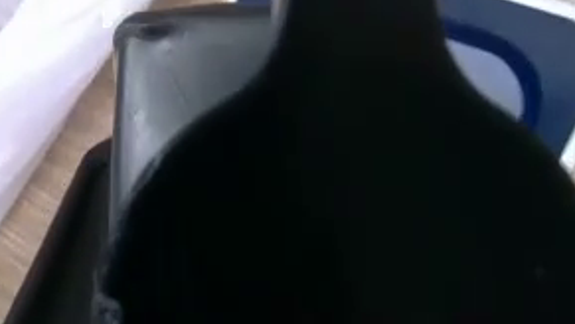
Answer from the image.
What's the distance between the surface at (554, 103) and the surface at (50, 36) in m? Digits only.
0.150
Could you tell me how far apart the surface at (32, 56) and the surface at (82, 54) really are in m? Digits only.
0.017
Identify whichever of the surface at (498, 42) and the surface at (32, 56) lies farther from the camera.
surface at (32, 56)
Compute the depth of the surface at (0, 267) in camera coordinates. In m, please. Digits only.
0.259
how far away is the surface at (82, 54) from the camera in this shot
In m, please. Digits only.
0.212
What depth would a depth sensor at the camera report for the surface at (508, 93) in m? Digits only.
0.149
